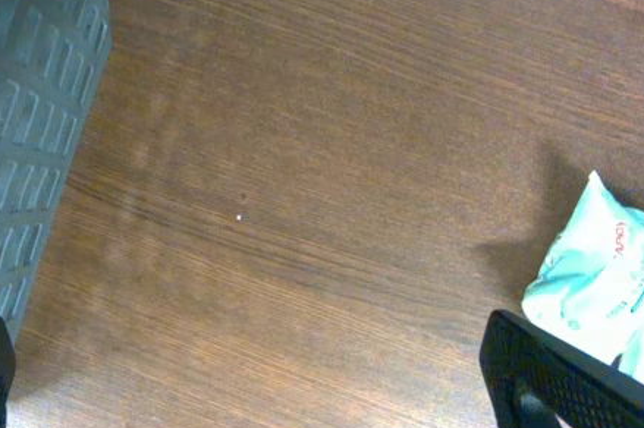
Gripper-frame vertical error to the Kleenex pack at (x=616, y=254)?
10.6 cm down
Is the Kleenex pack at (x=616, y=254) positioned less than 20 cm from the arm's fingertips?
no
